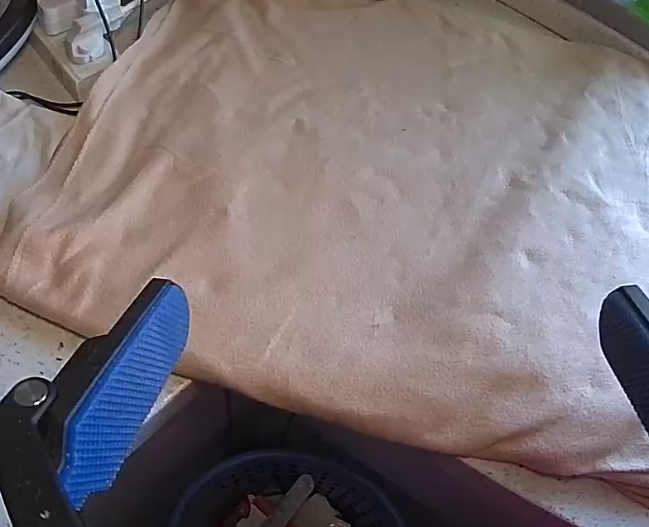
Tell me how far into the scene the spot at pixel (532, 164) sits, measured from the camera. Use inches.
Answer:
approx. 16.5 inches
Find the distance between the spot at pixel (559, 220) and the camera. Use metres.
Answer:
approx. 0.379 metres
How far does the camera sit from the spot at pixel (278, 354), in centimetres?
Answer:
approx. 30.2 centimetres
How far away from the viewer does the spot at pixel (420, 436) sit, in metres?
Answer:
approx. 0.294 metres
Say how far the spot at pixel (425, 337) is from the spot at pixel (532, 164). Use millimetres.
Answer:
approx. 206 millimetres
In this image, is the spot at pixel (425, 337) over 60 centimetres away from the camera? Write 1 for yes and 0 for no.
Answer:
0
